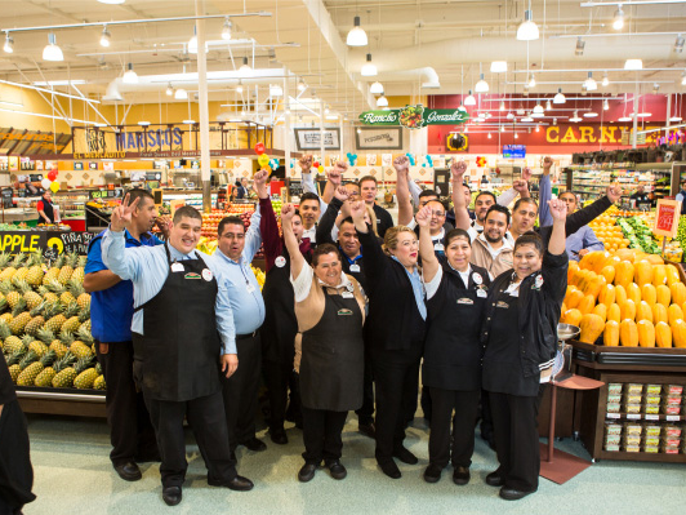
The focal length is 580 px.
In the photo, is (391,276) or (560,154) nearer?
(391,276)

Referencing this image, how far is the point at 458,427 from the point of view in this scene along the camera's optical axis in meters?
3.53

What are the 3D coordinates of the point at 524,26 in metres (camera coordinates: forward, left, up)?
(8.07, -2.54, 3.24)

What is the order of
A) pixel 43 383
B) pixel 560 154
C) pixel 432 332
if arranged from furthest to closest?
pixel 560 154 > pixel 43 383 > pixel 432 332

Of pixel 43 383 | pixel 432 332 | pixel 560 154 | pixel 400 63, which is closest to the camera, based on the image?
pixel 432 332

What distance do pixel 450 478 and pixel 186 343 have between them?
183cm

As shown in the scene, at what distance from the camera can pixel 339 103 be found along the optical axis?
2021 centimetres

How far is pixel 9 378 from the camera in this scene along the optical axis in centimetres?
224

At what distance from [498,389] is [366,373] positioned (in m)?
1.15

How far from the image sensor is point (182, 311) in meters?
3.19

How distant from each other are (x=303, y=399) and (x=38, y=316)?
232 cm

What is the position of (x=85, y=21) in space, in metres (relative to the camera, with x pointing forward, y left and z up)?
(14.73, 6.46, 5.93)

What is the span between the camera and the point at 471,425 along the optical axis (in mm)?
3502

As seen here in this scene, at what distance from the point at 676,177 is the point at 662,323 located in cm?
946

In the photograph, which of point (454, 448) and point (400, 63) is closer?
point (454, 448)

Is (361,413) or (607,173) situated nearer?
(361,413)

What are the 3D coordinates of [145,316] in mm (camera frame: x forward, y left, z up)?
(3173, 1073, -322)

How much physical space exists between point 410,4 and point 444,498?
42.7 feet

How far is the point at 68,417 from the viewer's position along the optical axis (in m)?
4.60

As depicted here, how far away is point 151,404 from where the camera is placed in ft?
11.0

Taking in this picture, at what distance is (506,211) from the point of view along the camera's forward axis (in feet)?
13.8

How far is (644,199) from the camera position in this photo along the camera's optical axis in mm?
12954

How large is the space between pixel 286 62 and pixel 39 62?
12695 mm
